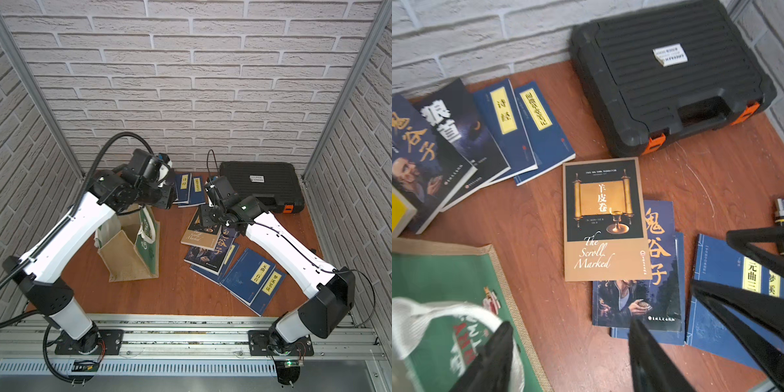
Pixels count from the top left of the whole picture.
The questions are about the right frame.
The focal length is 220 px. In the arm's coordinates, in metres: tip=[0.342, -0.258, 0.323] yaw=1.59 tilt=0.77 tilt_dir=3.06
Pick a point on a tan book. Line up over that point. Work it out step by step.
Tan book: pixel (604, 221)
Going straight down, the gripper lands at: (557, 284)
Gap right in the picture ≈ 0.084 m
Gap up in the picture ≈ 0.102 m
Picture right, in the arm's axes = (cos(yaw), sin(yaw)) = (cos(1.59), sin(1.59)) = (-0.019, 1.000)
Picture up, in the arm's axes = (-sin(yaw), cos(yaw)) = (-1.000, -0.019)
Move = gap right × picture right + gap up × picture up = 0.084 × (-0.019, 1.000) + 0.102 × (-1.000, -0.019) = (-0.104, 0.082) m
Goal = tip + move = (0.342, -0.258) + (-0.104, 0.082) = (0.238, -0.176) m
Distance to move = √((-0.104)² + 0.082²) = 0.132 m
Lined up to begin with (within 0.02 m)? 0.132 ≥ 0.02, so no
